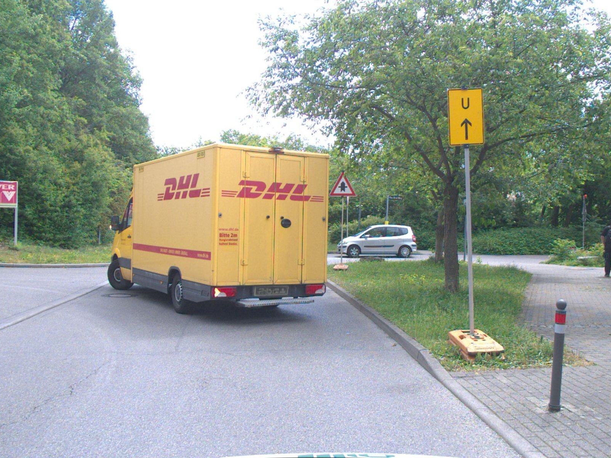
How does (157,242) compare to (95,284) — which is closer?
(157,242)

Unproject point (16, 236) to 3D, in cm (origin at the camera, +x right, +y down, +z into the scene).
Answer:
(-923, 24, 1984)

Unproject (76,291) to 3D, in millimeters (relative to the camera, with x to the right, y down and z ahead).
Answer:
(-5065, 1320, 13756)

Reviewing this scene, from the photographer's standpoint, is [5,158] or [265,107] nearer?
[265,107]

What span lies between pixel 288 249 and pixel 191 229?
164 cm

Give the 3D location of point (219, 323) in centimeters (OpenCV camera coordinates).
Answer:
(-134, 140, 967)

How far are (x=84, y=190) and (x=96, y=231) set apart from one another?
4.89 meters

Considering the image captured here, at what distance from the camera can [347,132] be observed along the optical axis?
12.7 m

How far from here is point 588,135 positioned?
10.9 metres

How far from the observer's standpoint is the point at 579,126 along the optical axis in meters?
10.8

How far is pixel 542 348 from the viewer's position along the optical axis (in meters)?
7.13

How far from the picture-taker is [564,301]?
11962mm

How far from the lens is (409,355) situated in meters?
7.47

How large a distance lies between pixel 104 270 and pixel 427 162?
1184 cm

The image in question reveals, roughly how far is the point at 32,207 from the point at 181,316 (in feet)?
43.8

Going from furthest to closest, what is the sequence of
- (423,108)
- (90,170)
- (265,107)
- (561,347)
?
(90,170) → (265,107) → (423,108) → (561,347)

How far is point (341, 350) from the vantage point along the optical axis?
7.65 metres

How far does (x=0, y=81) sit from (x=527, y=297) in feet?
56.6

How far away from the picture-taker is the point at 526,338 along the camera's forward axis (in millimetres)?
7358

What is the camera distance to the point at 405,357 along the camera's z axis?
7334 mm

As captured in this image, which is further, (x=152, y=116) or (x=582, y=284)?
(x=152, y=116)

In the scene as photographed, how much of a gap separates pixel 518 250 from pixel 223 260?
26.0 m

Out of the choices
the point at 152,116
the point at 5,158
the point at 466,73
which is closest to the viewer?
the point at 466,73
